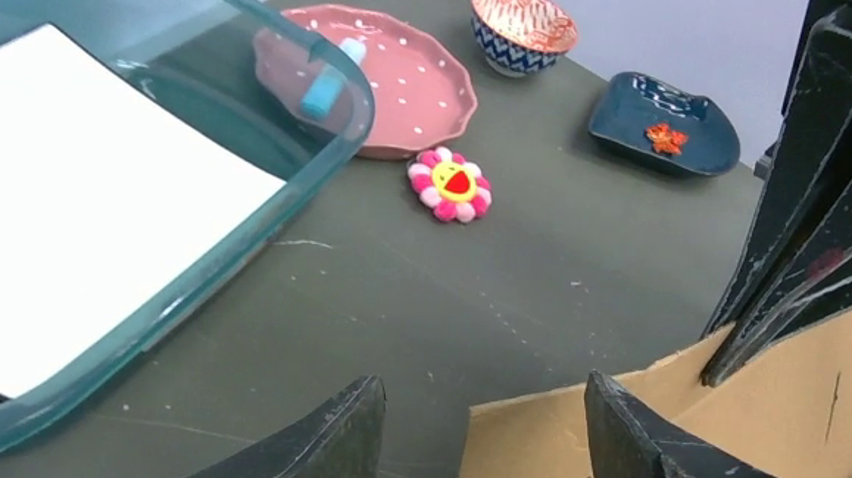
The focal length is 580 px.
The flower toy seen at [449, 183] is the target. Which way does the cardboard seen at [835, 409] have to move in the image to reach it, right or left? left
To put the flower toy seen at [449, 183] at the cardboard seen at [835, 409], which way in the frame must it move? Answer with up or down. down
